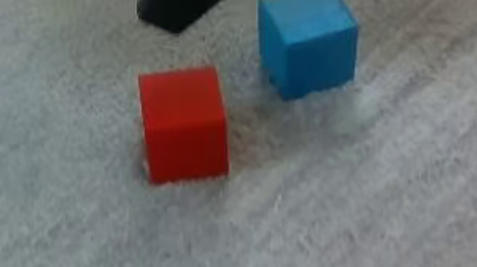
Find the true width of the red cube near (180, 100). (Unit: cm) ~3.3 cm.
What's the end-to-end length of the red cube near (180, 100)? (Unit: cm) ~4.7 cm.
